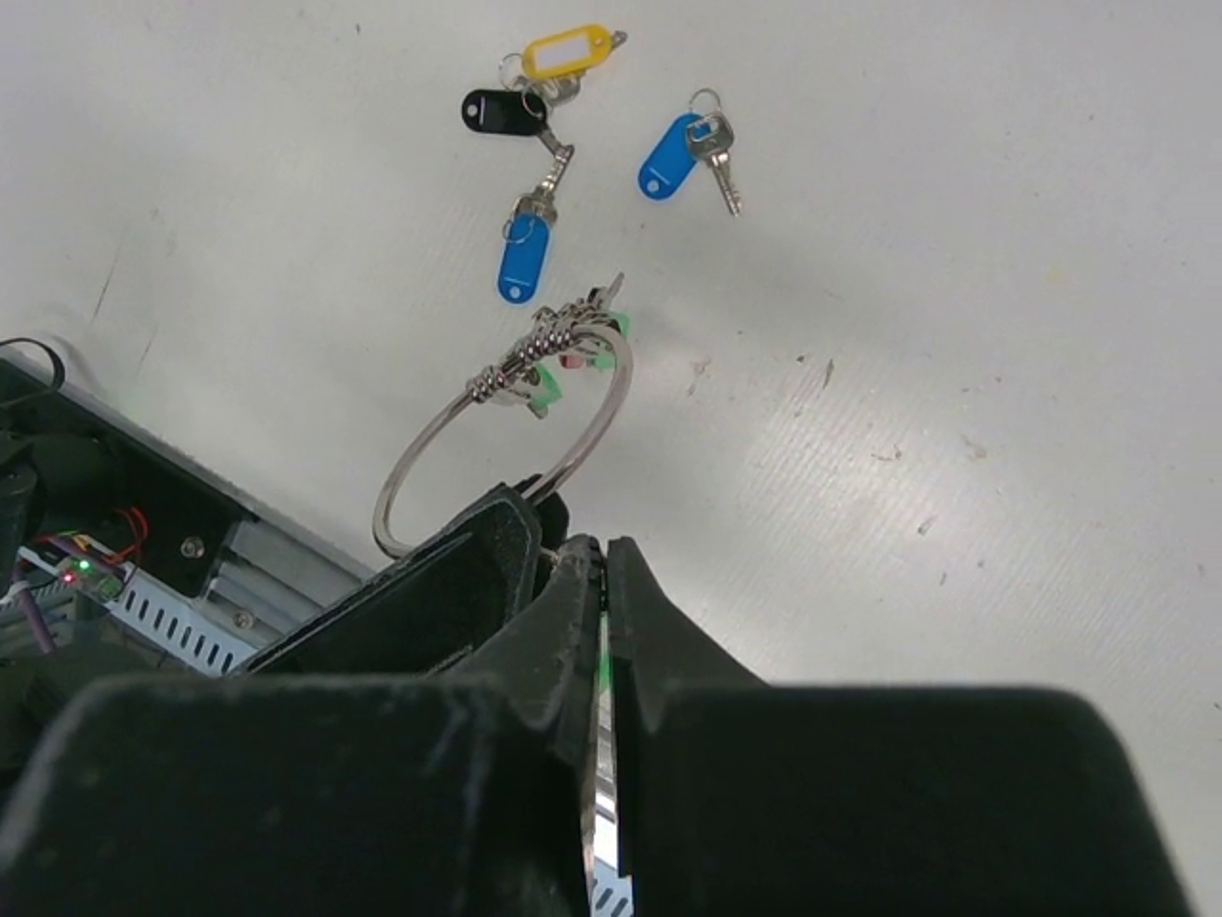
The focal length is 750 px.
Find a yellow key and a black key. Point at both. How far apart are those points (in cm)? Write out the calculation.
Yellow key: at (579, 48), depth ≈ 39.1 cm
Black key: at (506, 113), depth ≈ 40.0 cm
Gap across the image ≈ 5.0 cm
Depth gap = 40.0 - 39.1 = 0.9 cm
Straight-line distance = √(gap across the image² + depth gap²) = √(5.0² + 0.9²) = 5.1 cm
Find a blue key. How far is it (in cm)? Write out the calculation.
Position in the image: (527, 234)
Edge pixels: (515, 303), (532, 215)
Apparent size = √((532 - 515)² + (303 - 215)²) = 90 px
Actual size ≈ 4.9 cm
Distance = focal length · actual size / apparent size = 750 · 4.9 / 90 = 40.8 cm
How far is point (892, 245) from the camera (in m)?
0.383
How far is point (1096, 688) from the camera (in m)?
0.396
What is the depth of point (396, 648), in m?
0.165
